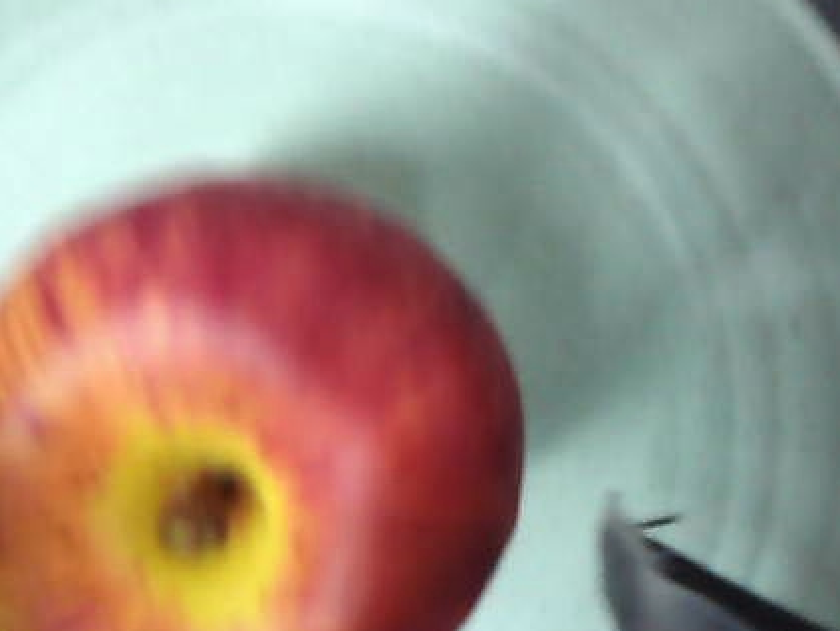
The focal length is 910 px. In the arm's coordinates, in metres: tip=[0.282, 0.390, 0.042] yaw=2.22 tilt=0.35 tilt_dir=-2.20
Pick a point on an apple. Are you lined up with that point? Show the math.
Apple: at (222, 436)
Spot straight below the gripper: (303, 543)
Gap right in the image ≈ -0.005 m
Gap up in the image ≈ 0.020 m
Image right, in the arm's axes = (cos(yaw), sin(yaw)) = (cos(2.22), sin(2.22)) = (-0.605, 0.797)
Image up, in the arm's axes = (-sin(yaw), cos(yaw)) = (-0.797, -0.605)
Move = gap right · image right + gap up · image up = -0.005 · (-0.605, 0.797) + 0.020 · (-0.797, -0.605) = (-0.013, -0.016) m
New position = tip + move = (0.282, 0.390) + (-0.013, -0.016) = (0.269, 0.374) m
Distance to move = √((-0.013)² + (-0.016)²) = 0.021 m
Lined up (within 0.02 m)? 0.021 ≥ 0.02, so no
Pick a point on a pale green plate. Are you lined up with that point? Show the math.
Pale green plate: at (573, 77)
Spot straight below the gripper: (303, 543)
Gap right in the image ≈ 0.039 m
Gap up in the image ≈ 0.072 m
Image right, in the arm's axes = (cos(yaw), sin(yaw)) = (cos(2.22), sin(2.22)) = (-0.605, 0.797)
Image up, in the arm's axes = (-sin(yaw), cos(yaw)) = (-0.797, -0.605)
Move = gap right · image right + gap up · image up = 0.039 · (-0.605, 0.797) + 0.072 · (-0.797, -0.605) = (-0.081, -0.012) m
New position = tip + move = (0.282, 0.390) + (-0.081, -0.012) = (0.201, 0.378) m
Distance to move = √((-0.081)² + (-0.012)²) = 0.082 m
Lined up (within 0.02 m)? 0.082 ≥ 0.02, so no
